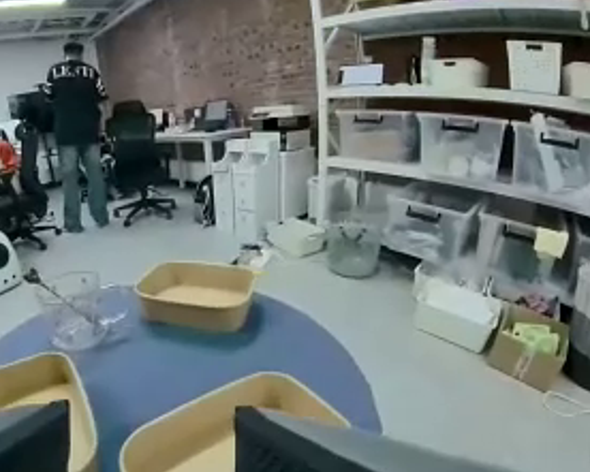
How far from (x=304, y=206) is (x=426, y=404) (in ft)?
6.112

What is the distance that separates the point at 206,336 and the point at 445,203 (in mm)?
1949

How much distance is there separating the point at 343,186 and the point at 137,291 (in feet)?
7.745

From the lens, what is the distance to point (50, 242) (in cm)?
220.5

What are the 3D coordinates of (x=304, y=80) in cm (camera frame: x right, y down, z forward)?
(14.5, -130.7, 274.0)

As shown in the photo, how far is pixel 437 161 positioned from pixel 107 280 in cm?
194.1

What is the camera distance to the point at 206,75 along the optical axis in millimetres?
3303

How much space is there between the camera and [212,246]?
228.5 cm

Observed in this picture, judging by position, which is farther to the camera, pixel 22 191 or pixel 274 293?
pixel 22 191

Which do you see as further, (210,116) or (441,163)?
(210,116)

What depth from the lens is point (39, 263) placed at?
183.4 centimetres

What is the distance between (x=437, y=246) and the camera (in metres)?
1.816

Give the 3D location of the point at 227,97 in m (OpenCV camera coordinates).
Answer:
(-0.617, -1.456, 3.238)

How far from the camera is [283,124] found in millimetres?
2744

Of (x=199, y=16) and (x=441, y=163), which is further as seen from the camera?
(x=199, y=16)

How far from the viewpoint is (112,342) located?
0.361 metres

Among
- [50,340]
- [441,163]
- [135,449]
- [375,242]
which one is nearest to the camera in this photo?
[135,449]

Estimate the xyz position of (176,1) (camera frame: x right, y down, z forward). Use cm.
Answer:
(-112.0, -278.3, 317.3)

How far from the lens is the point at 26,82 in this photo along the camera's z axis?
358.3cm

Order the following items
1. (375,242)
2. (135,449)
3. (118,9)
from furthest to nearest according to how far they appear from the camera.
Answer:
(118,9)
(375,242)
(135,449)

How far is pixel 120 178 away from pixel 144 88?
202.4cm

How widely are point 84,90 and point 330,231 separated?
2342 mm

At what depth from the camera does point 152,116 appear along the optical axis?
2.862 m
